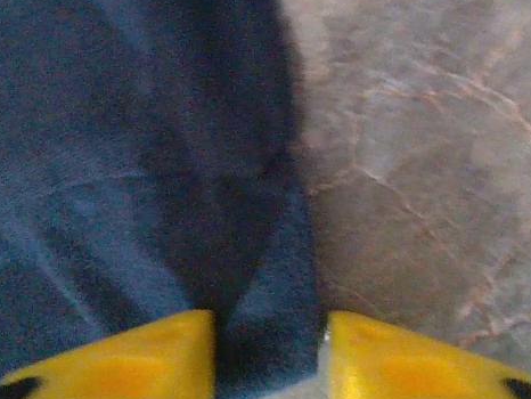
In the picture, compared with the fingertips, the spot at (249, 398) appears lower.
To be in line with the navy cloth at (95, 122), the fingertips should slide 3.6 cm left.
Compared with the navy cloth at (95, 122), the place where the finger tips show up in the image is lower.
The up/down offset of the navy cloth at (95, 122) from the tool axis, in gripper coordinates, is 4.1 cm up.
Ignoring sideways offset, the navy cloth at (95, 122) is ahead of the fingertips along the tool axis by 1.5 cm.
